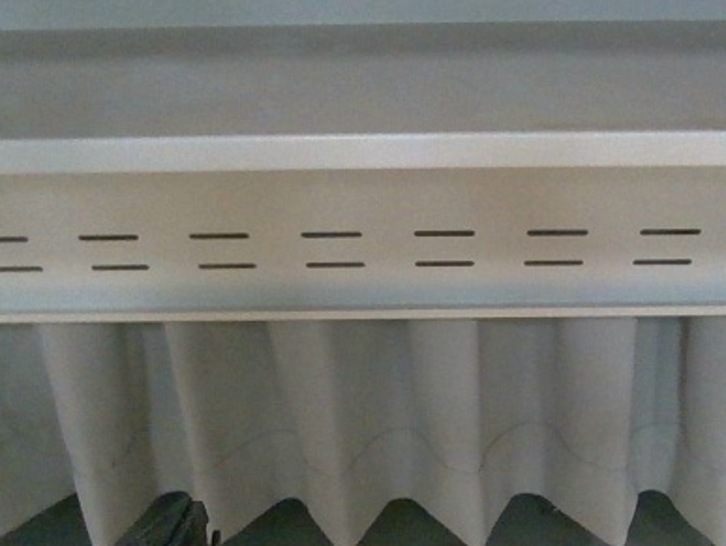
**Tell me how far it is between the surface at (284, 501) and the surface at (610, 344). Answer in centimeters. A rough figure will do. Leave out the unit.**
40

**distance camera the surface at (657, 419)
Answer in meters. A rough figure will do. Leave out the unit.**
0.75

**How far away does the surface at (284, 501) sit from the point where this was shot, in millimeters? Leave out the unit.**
830

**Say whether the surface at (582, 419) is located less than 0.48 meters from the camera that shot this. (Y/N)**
N

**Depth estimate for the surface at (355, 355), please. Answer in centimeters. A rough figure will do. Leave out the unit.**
73

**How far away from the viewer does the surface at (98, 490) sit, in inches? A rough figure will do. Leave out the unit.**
28

